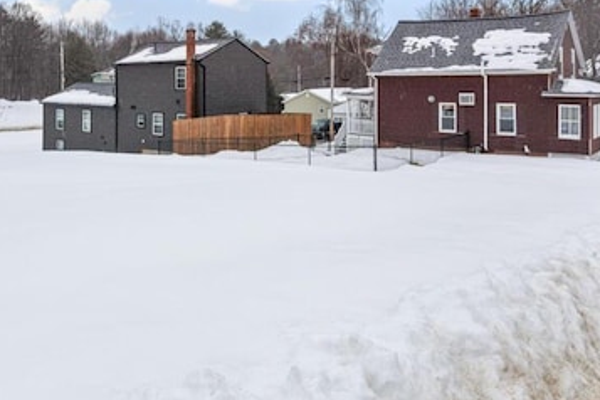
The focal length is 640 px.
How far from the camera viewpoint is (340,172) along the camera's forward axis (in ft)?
58.9

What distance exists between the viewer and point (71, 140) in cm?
3870

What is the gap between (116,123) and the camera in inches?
1472

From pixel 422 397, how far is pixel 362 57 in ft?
182

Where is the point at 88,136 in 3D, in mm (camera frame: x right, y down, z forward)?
(-13114, -3890, 38383)

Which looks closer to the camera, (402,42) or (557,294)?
(557,294)

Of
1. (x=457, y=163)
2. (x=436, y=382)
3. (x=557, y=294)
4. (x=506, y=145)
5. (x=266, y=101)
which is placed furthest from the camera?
(x=266, y=101)

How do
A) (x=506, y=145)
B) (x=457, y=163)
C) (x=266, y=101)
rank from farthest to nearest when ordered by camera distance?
(x=266, y=101) > (x=506, y=145) > (x=457, y=163)

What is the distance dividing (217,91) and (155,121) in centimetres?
400

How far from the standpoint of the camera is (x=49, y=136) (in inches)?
1556

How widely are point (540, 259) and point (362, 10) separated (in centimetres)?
5377

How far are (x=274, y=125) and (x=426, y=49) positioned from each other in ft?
25.7

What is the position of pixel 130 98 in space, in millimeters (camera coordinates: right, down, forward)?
(-9971, -5987, 36575)

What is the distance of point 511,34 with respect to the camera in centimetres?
2912

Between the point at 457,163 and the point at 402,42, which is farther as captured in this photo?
the point at 402,42

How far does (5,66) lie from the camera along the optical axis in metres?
72.9

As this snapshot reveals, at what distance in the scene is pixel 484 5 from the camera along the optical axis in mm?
66282

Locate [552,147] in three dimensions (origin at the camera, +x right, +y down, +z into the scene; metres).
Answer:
(9.85, -2.19, 26.94)

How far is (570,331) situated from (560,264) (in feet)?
4.57

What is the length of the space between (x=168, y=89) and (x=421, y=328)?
32160 millimetres

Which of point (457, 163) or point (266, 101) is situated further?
point (266, 101)

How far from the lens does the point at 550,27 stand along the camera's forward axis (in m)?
28.7

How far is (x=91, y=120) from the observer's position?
126 ft
